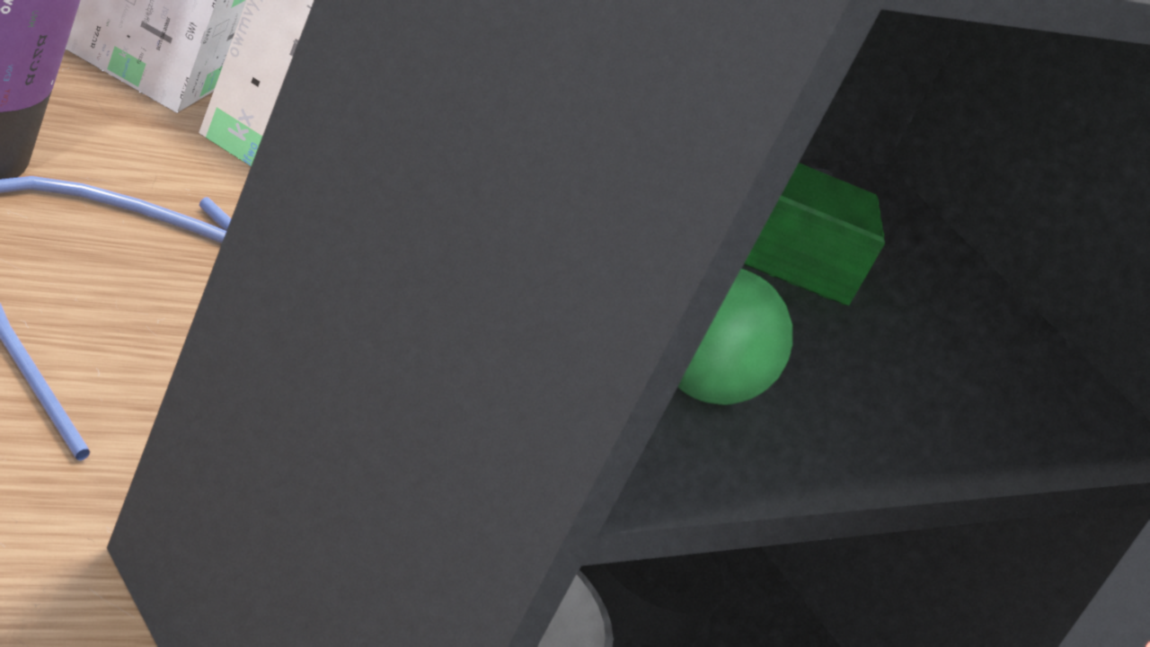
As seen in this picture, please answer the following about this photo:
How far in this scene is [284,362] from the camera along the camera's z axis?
2.027 feet

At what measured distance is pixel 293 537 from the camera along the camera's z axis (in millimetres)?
615

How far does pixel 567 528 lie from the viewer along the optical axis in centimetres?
51.2

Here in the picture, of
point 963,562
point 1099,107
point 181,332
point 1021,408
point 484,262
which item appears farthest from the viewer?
point 181,332

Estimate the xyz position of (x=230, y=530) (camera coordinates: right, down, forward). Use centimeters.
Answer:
(-10.9, 6.6, 64.4)

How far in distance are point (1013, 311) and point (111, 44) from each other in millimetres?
470

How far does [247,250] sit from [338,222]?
0.053 meters

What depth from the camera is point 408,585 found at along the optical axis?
0.567 metres

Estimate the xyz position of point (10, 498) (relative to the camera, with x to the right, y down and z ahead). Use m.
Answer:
(-0.199, 0.062, 0.715)

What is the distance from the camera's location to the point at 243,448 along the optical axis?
638mm

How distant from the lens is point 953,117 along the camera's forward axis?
2.543ft

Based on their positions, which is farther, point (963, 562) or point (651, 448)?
point (963, 562)

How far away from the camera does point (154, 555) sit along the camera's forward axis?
68.5 centimetres

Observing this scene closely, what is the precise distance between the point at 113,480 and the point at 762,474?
27.9cm

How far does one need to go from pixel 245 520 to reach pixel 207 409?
0.136 ft

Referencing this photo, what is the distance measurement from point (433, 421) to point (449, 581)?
44 millimetres

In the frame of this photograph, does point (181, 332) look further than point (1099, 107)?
Yes

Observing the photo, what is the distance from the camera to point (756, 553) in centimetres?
85.3

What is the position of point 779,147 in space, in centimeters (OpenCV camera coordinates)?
(4.6, -3.9, 45.6)

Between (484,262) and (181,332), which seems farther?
(181,332)

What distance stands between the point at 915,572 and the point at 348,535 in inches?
11.21

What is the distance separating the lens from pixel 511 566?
530 mm

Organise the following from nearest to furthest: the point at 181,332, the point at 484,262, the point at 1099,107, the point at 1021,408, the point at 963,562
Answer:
the point at 484,262 → the point at 1021,408 → the point at 1099,107 → the point at 963,562 → the point at 181,332
